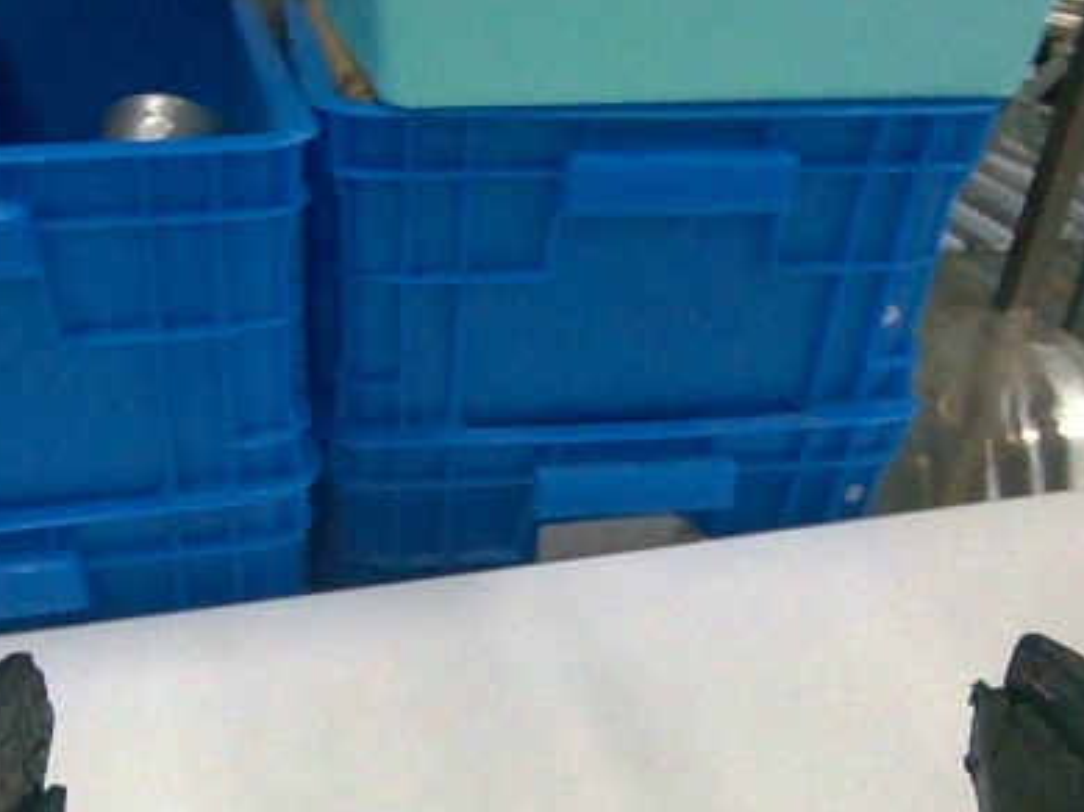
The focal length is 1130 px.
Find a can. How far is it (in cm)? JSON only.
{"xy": [157, 115], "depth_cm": 60.9}
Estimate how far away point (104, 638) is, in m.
0.49
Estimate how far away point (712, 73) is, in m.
0.47
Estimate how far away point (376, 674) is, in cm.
47.1
